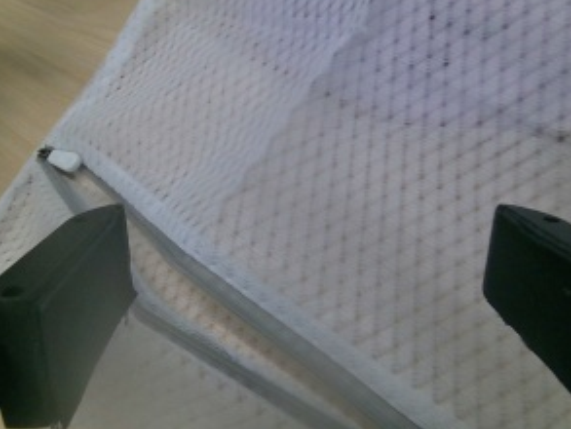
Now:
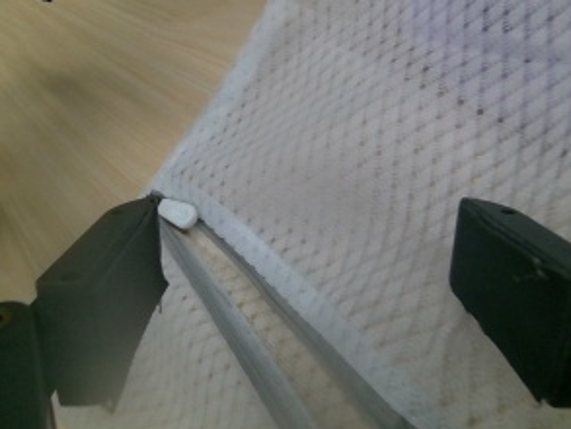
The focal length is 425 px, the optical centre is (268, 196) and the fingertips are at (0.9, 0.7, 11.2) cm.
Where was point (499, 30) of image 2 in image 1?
[302, 15]
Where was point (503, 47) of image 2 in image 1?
[304, 27]
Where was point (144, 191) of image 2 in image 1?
[39, 146]
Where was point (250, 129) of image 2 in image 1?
[127, 94]
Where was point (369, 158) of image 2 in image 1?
[213, 111]
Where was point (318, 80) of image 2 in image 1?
[179, 55]
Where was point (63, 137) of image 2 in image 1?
out of view
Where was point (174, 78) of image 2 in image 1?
[70, 60]
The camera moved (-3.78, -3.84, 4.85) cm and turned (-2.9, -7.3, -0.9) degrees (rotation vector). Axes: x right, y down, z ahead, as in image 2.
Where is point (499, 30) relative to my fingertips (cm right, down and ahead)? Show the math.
In image 1: (302, 15)
Lens distortion: small
Corrected for the turn = (302, 15) rotated by (2.9, 7.3, 0.9) degrees = (362, -14)
Disparity in x = 362 - 499 = -137 px
Pixels from centre = 362 - 268 = 94 px
Depth = (focal length × move right - pixels from centre × move ahead) / disparity = (425 × (-3.78) - 94 × 4.85) / (-137) = (-1606.5 - 455.9) / (-137) = -2062.4 / (-137) = 15.1 cm
Right of the camera = (x - centre x) × depth / focal length = (499 - 268) × 15.1 / 425 = 8.2 cm
Down from the camera = (y - centre y) × depth / focal length = (30 - 196) × 15.1 / 425 = -5.9 cm
From the fingertips = (right, down, depth) - fingertips = (8.2, -5.9, 15.1) - (0.9, 0.7, 11.2) = (7.3, -6.6, 3.9) cm
If I closed now, would that point be between the fingertips? no
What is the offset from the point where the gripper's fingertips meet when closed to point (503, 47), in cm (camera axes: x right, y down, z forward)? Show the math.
In image 1: (304, 27)
Lens distortion: small
Corrected for the turn = (304, 27) rotated by (2.9, 7.3, 0.9) degrees = (364, -1)
Disparity in x = 364 - 503 = -139 px
Pixels from centre = 364 - 268 = 96 px
Depth = (focal length × move right - pixels from centre × move ahead) / disparity = (425 × (-3.78) - 96 × 4.85) / (-139) = (-1606.5 - 465.6) / (-139) = -2072.1 / (-139) = 14.9 cm
Right of the camera = (x - centre x) × depth / focal length = (503 - 268) × 14.9 / 425 = 8.2 cm
Down from the camera = (y - centre y) × depth / focal length = (47 - 196) × 14.9 / 425 = -5.2 cm
From the fingertips = (right, down, depth) - fingertips = (8.2, -5.2, 14.9) - (0.9, 0.7, 11.2) = (7.3, -5.9, 3.7) cm
If I closed now, would that point be between the fingertips? no
